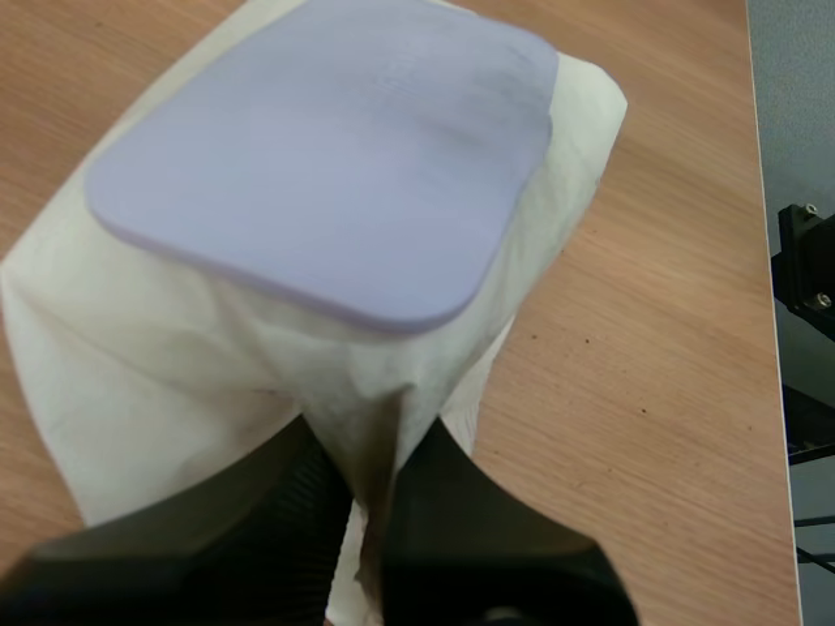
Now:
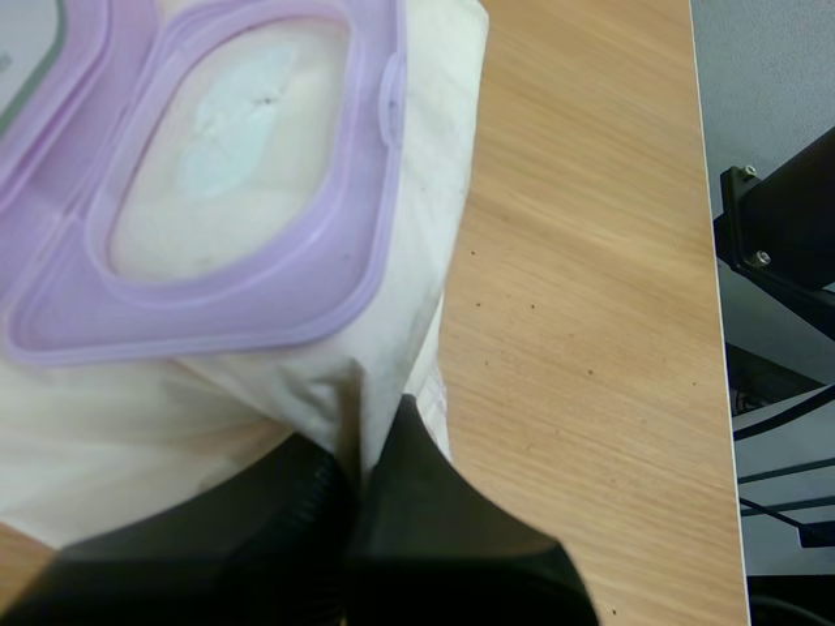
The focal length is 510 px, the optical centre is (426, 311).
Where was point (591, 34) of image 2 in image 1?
[649, 68]
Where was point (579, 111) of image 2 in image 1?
[636, 145]
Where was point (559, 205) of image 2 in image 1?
[614, 239]
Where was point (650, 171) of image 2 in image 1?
[707, 207]
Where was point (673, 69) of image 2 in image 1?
[732, 104]
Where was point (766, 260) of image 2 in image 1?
[827, 302]
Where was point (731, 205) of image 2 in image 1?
[790, 244]
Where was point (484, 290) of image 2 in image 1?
[540, 322]
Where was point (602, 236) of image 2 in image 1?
[657, 272]
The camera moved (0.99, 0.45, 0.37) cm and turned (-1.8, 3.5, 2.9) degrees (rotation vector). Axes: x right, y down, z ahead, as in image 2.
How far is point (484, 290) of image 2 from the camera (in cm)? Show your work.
Match in image 1: (540, 322)
Lens distortion: small
Without the rotation = (540, 322) rotated by (1.8, -3.5, -2.9) degrees = (508, 301)
Shift in x = 508 - 484 = 24 px
Pixels from centre = 508 - 426 = 82 px
Depth = (focal length * move right - pixels from centre * move ahead) / shift = (510 * 0.99 - 82 * 0.37) / 24 = (504.9 - 30.34) / 24 = 474.56 / 24 = 19.8 cm
